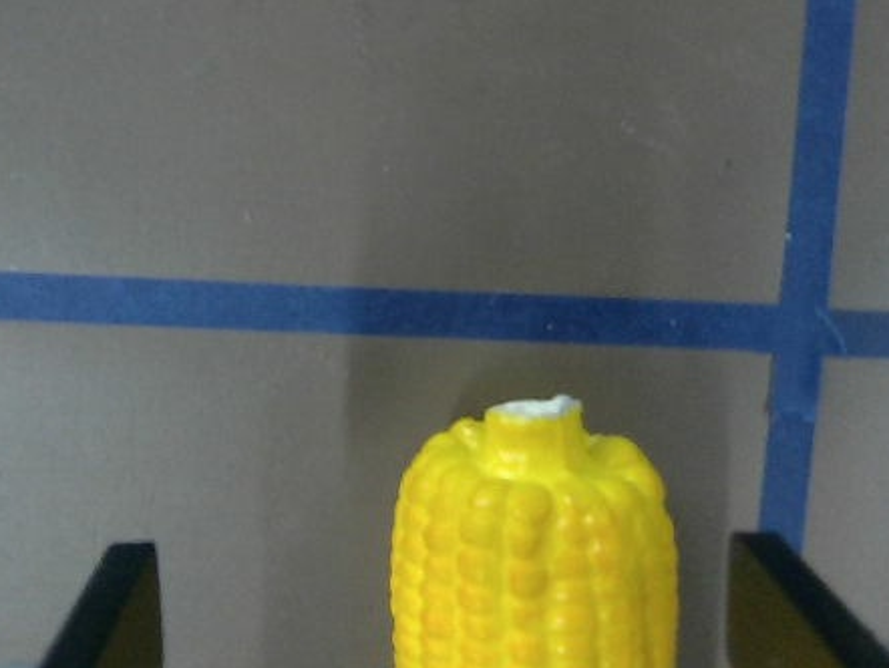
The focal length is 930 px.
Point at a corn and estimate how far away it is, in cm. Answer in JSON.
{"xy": [531, 542], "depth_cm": 14.9}
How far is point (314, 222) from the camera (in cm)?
18.7
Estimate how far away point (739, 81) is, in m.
0.184
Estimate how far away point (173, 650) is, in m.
0.197
